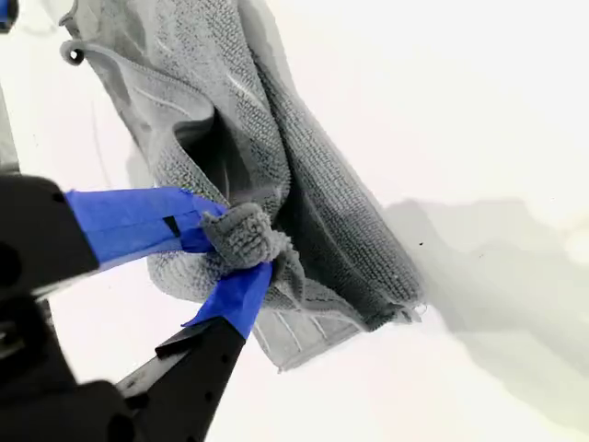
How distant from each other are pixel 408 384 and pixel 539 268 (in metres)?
0.086

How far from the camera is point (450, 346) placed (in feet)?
0.604

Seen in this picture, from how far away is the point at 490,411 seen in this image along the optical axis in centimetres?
18.1

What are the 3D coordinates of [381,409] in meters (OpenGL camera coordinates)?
(0.043, -0.097, -0.215)

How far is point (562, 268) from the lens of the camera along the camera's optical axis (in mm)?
149

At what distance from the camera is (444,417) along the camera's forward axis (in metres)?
0.195

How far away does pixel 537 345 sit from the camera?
0.162 meters

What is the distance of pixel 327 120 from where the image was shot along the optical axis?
18.2cm

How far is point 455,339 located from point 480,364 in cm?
1.4

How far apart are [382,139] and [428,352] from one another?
0.324 feet

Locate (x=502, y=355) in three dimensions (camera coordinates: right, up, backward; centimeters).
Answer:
(8.4, -5.6, -17.2)

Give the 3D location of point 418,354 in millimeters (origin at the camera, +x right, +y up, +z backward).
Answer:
(56, -62, -194)

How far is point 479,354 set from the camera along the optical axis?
0.178 meters

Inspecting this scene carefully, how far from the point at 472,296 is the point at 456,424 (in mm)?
67

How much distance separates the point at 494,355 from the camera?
0.571 ft

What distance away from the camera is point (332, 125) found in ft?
0.593
